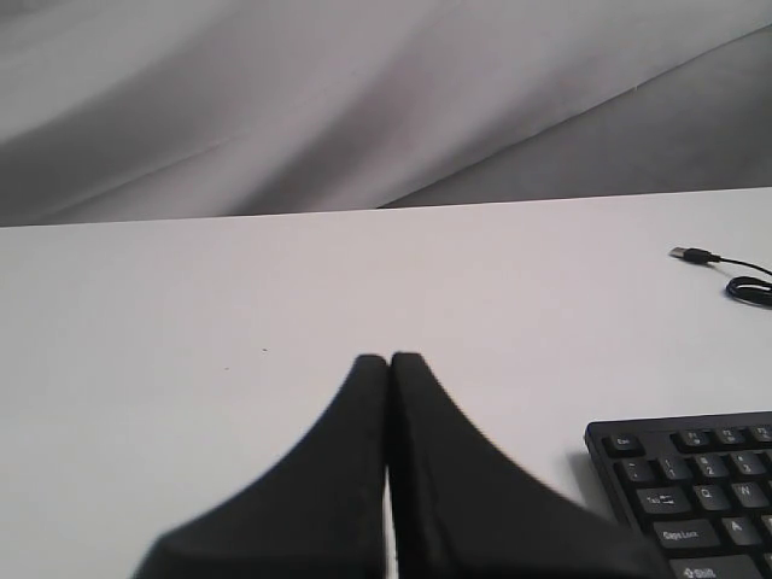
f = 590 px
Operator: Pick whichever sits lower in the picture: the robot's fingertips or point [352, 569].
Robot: Point [352, 569] is lower in the picture.
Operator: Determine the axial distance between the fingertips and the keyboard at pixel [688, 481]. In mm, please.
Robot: That'd be 141 mm.
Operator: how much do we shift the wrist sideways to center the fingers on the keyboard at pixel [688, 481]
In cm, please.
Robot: 15.0 cm to the right, approximately.
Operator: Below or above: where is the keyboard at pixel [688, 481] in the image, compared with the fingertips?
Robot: The keyboard at pixel [688, 481] appears below the fingertips in the image.
